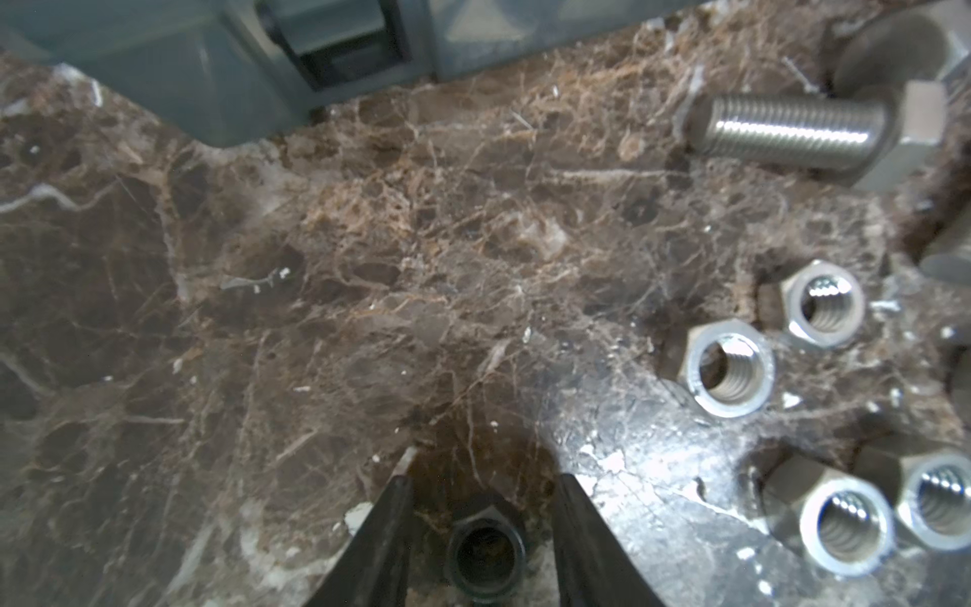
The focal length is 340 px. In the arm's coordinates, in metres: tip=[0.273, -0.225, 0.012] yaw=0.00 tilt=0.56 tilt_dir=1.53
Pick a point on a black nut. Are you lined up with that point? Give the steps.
Black nut: at (486, 547)
Where the gripper would land: (481, 494)
Gap right in the picture: about 0.001 m
Gap up in the picture: about -0.015 m
Picture right, in the arm's axes = (cos(yaw), sin(yaw)) = (cos(0.00), sin(0.00)) = (1.000, 0.000)
Picture up, in the arm's axes = (-sin(yaw), cos(yaw)) = (0.000, 1.000)
Move = gap right * picture right + gap up * picture up = 0.001 * (1.000, 0.000) + (-0.015) * (0.000, 1.000) = (0.001, -0.015) m
New position = tip + move = (0.273, -0.225) + (0.001, -0.015) = (0.274, -0.240) m
Length of the move = sqrt(0.001^2 + (-0.015)^2) = 0.015 m
Lined up (within 0.02 m)? 0.015 < 0.02, so yes
